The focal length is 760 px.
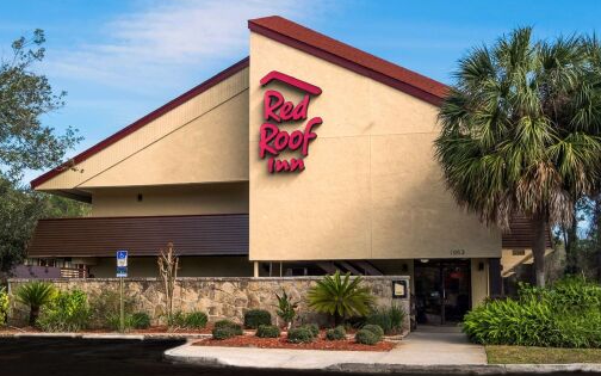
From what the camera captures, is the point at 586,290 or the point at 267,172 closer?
the point at 586,290

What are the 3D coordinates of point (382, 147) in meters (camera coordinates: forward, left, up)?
(26.21, -2.81, 1.40)

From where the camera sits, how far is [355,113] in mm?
26508

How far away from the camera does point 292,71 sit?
27.1 m

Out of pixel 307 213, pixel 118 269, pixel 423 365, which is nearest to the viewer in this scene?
pixel 423 365

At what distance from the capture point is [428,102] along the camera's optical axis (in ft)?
84.6

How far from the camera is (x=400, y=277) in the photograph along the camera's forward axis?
22.3 meters

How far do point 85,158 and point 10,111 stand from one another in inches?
146

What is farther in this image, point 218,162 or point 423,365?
point 218,162

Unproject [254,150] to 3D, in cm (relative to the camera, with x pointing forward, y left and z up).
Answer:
(2750, 166, 134)

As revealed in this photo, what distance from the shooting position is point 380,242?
26.1 metres

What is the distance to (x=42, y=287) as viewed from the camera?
82.7ft

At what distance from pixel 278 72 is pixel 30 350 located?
12793 mm

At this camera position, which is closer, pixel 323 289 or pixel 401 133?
pixel 323 289

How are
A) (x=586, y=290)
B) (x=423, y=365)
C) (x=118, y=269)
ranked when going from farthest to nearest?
(x=118, y=269) → (x=586, y=290) → (x=423, y=365)

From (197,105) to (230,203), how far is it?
166 inches

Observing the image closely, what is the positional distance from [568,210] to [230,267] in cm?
1518

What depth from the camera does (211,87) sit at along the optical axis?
29.9 meters

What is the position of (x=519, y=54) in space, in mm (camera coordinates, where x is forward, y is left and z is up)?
(20955, -6026, 3679)

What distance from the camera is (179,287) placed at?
24899 mm

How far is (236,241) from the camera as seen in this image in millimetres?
28147

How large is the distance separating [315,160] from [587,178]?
31.8 ft

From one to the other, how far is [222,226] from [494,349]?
44.0 ft
